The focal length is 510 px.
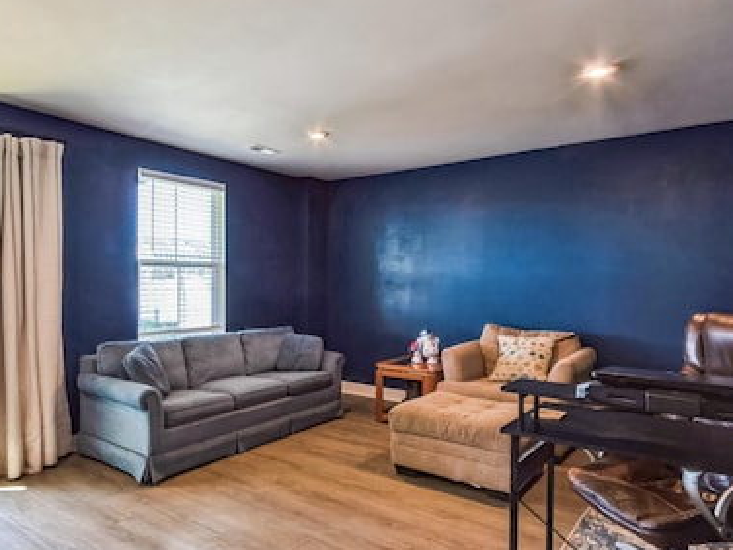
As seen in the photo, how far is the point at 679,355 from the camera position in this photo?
393cm

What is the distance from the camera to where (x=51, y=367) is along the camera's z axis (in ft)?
11.3

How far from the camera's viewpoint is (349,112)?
3.49 metres

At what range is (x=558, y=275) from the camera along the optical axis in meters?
4.43

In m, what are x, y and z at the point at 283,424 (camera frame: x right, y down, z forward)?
(-0.68, 1.21, 4.03)

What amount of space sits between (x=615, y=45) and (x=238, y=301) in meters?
3.83

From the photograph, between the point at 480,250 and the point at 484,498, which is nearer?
the point at 484,498

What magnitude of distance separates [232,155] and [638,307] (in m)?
3.73

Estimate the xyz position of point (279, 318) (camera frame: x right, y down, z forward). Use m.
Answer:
(-0.97, 0.49, 5.56)

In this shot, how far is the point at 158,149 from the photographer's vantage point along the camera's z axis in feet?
14.3

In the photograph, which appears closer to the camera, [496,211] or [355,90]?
[355,90]

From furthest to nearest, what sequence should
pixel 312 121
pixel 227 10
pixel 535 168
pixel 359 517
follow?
pixel 535 168 > pixel 312 121 > pixel 359 517 > pixel 227 10

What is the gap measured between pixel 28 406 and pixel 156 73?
233 centimetres

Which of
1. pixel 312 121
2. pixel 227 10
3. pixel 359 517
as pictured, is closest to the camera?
pixel 227 10

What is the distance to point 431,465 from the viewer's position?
3189 millimetres

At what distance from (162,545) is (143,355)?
155 cm

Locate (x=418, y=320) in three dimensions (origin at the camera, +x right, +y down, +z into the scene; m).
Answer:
(0.52, 0.48, 5.21)

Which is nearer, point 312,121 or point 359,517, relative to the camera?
point 359,517

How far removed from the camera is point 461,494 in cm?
304

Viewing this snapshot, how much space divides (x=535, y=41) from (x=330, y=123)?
5.39 ft

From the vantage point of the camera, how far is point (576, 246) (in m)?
4.35

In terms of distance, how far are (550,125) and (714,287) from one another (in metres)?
1.69

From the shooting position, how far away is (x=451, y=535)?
2534 millimetres
